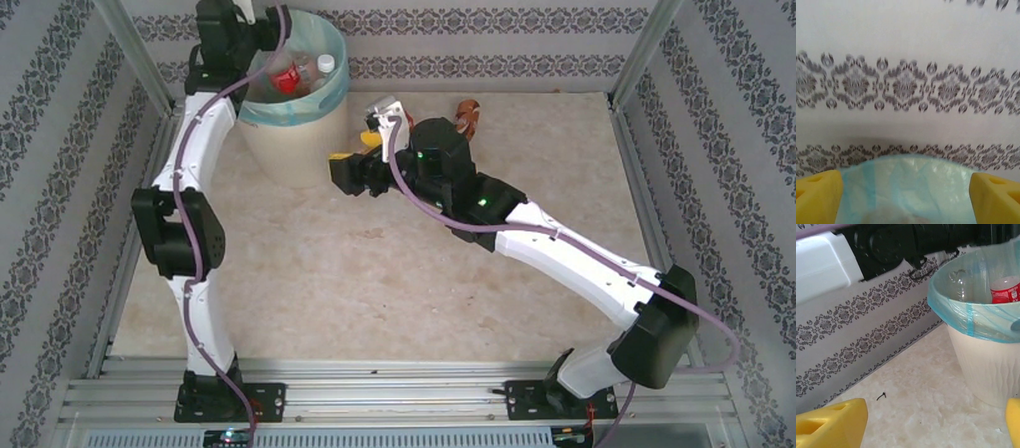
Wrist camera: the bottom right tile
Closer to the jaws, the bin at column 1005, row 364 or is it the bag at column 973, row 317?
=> the bag
